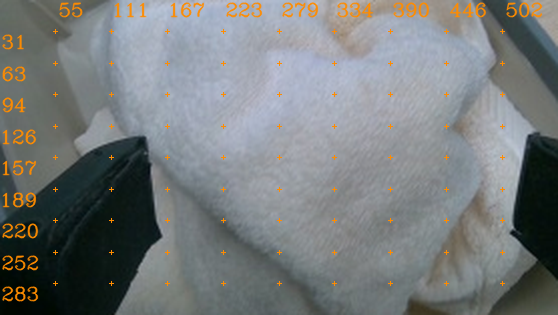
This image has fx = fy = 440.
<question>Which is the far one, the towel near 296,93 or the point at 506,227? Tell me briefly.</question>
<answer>The farther one is the point at 506,227.</answer>
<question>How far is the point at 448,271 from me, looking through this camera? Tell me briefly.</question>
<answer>164 mm.</answer>
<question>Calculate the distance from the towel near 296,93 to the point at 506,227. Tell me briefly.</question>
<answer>It comes to 99 mm.</answer>
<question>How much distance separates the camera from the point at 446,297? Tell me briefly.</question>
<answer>The point at 446,297 sits about 164 mm away.</answer>
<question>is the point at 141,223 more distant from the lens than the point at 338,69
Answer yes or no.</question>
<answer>No</answer>
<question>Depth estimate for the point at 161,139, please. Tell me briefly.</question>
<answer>Roughly 129 mm.</answer>
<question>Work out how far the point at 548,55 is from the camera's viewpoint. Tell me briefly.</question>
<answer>Maybe 147 mm.</answer>
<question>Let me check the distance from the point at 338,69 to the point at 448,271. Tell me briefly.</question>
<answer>Around 92 mm, point to point.</answer>
